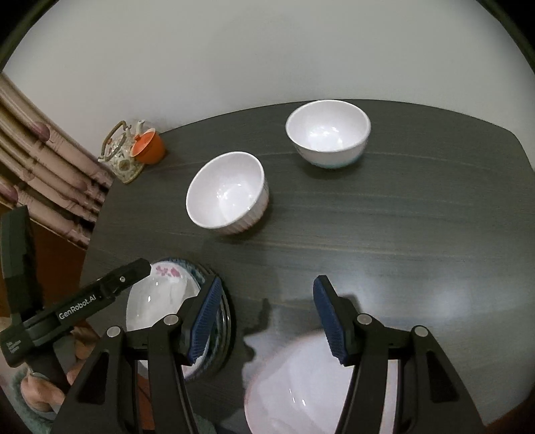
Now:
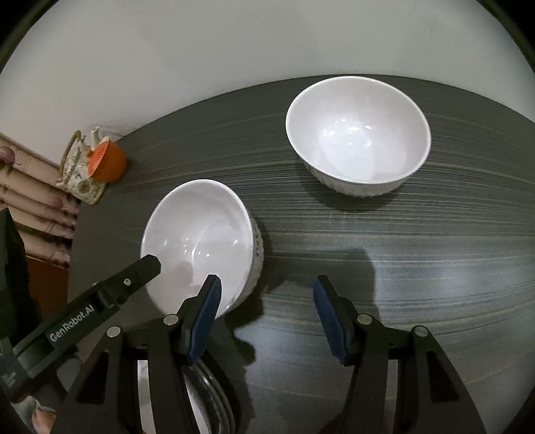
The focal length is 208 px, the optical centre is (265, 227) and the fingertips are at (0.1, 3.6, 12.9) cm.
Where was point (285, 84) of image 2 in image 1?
[288, 106]
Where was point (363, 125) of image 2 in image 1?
[335, 130]
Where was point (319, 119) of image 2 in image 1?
[308, 126]
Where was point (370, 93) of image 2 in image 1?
[339, 109]
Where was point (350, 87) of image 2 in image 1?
[327, 106]
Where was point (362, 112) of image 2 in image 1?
[335, 121]
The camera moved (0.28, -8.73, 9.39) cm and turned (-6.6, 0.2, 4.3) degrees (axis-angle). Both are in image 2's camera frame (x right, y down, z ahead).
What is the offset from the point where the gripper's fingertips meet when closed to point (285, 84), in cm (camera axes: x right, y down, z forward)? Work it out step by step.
In image 1: (288, 106)
Lens distortion: too large to triangulate
Estimated depth ≈ 22.6 cm
Right of the camera ≈ 2.7 cm
Down from the camera ≈ -18.8 cm
From the fingertips = (right, down, depth) - fingertips = (2.7, -18.8, 22.6) - (0.1, 3.6, 12.9) = (2.6, -22.4, 9.7) cm
Would the fingertips close on that exact spot? no
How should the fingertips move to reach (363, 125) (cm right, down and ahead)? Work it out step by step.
In image 1: (335, 130)
Lens distortion: too large to triangulate
Estimated depth ≈ 15.1 cm
Right of the camera ≈ 8.6 cm
Down from the camera ≈ -9.0 cm
From the fingertips = (right, down, depth) - fingertips = (8.6, -9.0, 15.1) - (0.1, 3.6, 12.9) = (8.5, -12.6, 2.2) cm
Would the fingertips close on that exact spot? no
